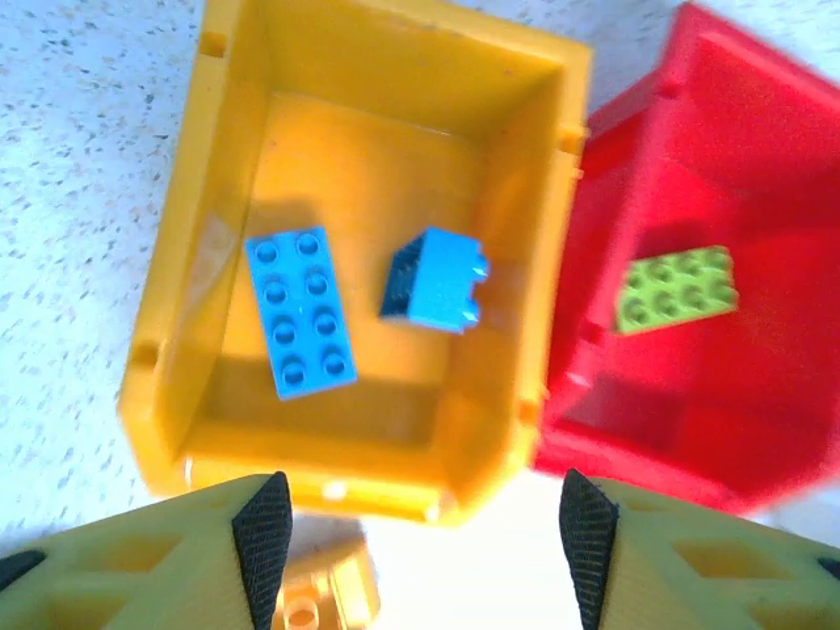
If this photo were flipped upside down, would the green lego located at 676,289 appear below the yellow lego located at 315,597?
Yes.
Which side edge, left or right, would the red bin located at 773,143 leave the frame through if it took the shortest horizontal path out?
Right.
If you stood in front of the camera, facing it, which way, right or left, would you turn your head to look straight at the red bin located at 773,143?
Left.
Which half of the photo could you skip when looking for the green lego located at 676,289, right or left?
Left.
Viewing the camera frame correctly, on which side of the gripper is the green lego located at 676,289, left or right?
Right.
